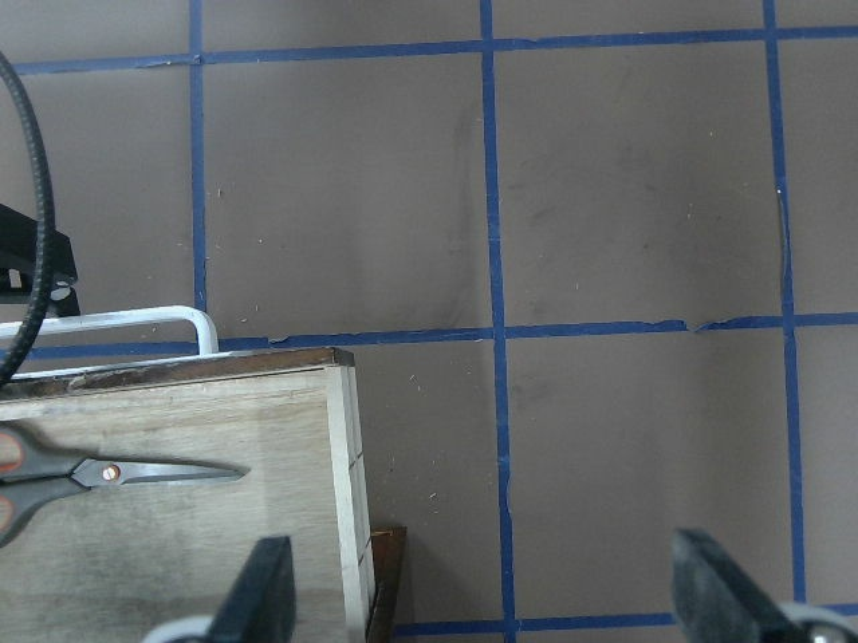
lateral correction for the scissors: left
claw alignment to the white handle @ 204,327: left: 168 mm; up: 28 mm
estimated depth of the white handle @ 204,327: 420 mm
